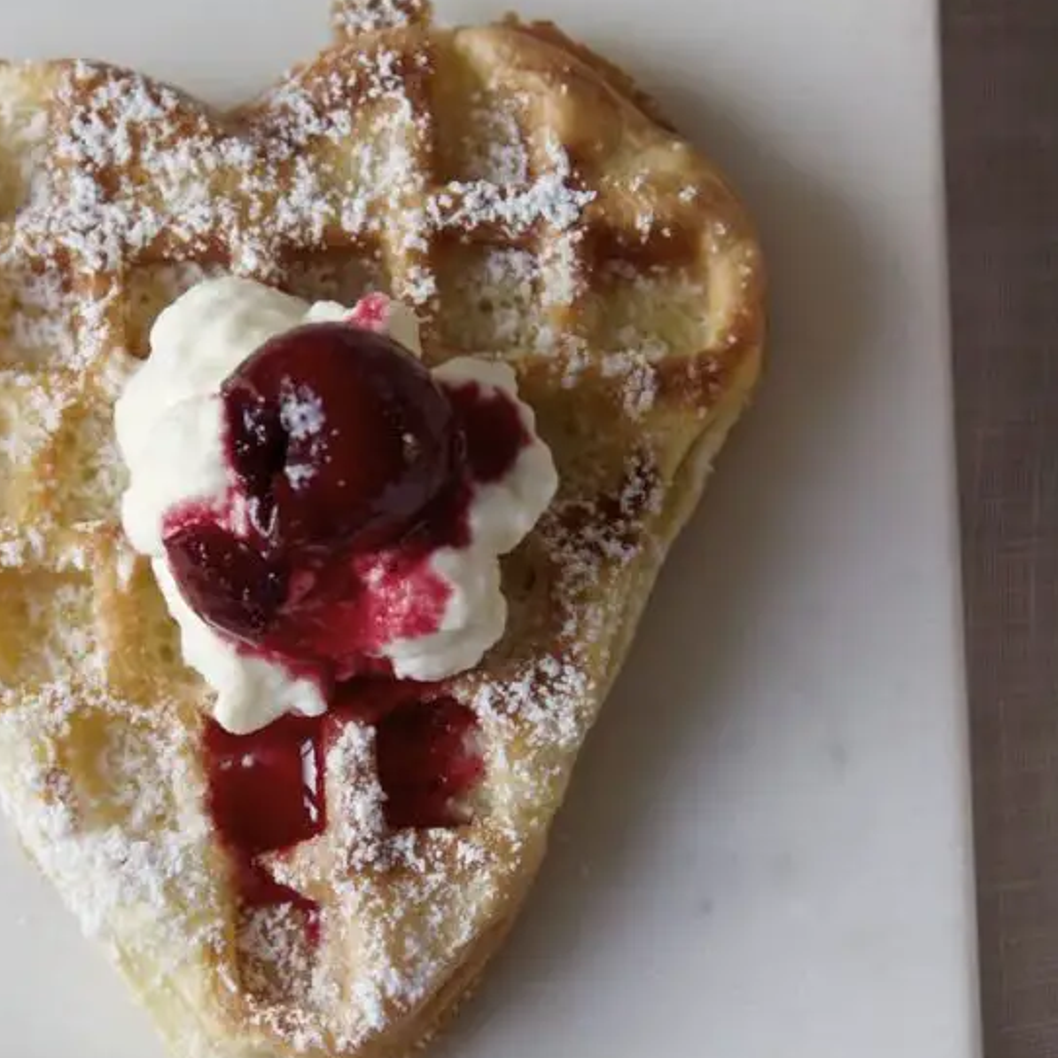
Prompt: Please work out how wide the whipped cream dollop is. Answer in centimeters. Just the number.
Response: 4

